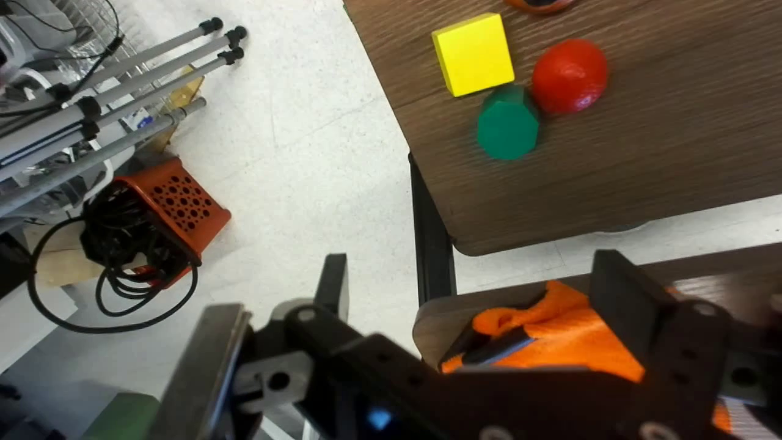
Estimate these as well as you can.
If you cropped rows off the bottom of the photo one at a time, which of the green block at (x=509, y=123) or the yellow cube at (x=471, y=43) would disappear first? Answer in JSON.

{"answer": "the green block"}

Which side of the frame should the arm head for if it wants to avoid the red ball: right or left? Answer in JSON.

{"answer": "left"}

